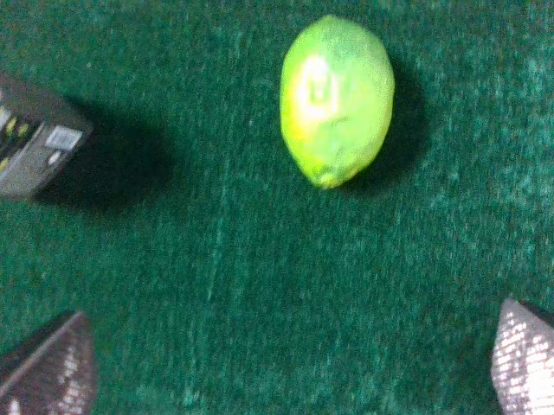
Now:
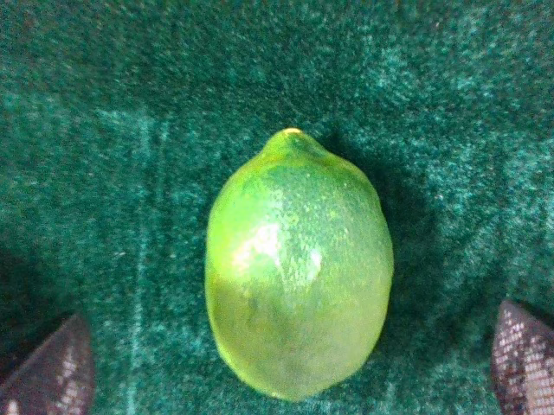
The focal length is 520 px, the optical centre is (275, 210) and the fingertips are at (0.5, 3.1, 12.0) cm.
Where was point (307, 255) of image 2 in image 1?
[344, 58]
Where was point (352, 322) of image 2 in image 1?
[370, 101]
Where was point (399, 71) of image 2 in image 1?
out of view
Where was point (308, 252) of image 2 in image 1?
[345, 56]
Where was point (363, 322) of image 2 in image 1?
[376, 105]
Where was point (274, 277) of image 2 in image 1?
[326, 73]
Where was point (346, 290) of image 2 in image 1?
[367, 80]
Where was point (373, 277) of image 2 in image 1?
[382, 78]
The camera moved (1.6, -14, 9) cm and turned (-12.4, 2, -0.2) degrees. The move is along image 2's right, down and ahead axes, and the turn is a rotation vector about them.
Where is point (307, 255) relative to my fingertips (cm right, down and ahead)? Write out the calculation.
In image 1: (344, 58)
Lens distortion: small
Corrected for the turn = (344, 58) rotated by (12.4, -2, 0.2) degrees = (332, -73)
Disparity in y = -73 - 255 = -328 px
Pixels from centre = -73 - 210 = -283 px
Depth = (focal length × move down - pixels from centre × move ahead) / disparity = (520 × (-14) - (-283) × 9) / (-328) = (-7280 - (-2547)) / (-328) = -4733 / (-328) = 14.4 cm
Right of the camera = (x - centre x) × depth / focal length = (307 - 275) × 14.4 / 520 = 0.9 cm
Down from the camera = (y - centre y) × depth / focal length = (255 - 210) × 14.4 / 520 = 1.2 cm
Offset = (right, down, depth) - fingertips = (0.9, 1.2, 14.4) - (0.5, 3.1, 12.0) = (0.4, -1.9, 2.4) cm
If I closed now, would that point be between the fingertips? no
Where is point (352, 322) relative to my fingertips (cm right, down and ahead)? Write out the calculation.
In image 1: (370, 101)
Lens distortion: small
Corrected for the turn = (370, 101) rotated by (12.4, -2, 0.2) degrees = (358, -23)
Disparity in y = -23 - 322 = -345 px
Pixels from centre = -23 - 210 = -233 px
Depth = (focal length × move down - pixels from centre × move ahead) / disparity = (520 × (-14) - (-233) × 9) / (-345) = (-7280 - (-2097)) / (-345) = -5183 / (-345) = 15.0 cm
Right of the camera = (x - centre x) × depth / focal length = (352 - 275) × 15.0 / 520 = 2.2 cm
Down from the camera = (y - centre y) × depth / focal length = (322 - 210) × 15.0 / 520 = 3.2 cm
Offset = (right, down, depth) - fingertips = (2.2, 3.2, 15.0) - (0.5, 3.1, 12.0) = (1.7, 0.1, 3.0) cm
If I closed now, would that point be between the fingertips? no
